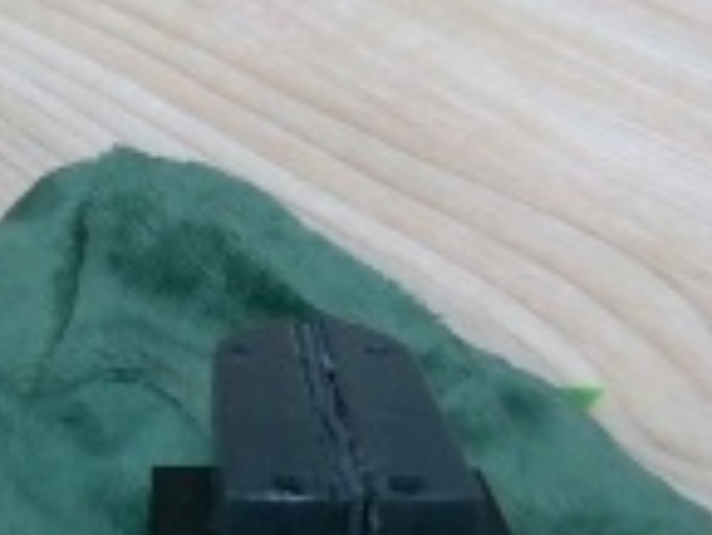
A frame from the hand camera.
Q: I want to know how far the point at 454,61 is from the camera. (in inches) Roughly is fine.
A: 12 inches.
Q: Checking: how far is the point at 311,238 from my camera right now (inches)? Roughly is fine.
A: 8 inches.
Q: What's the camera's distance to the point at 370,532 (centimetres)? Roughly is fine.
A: 8 centimetres.
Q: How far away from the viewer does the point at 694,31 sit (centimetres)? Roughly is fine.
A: 29 centimetres.
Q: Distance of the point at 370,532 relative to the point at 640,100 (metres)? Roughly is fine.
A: 0.21 metres.
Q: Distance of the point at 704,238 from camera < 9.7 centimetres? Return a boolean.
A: False
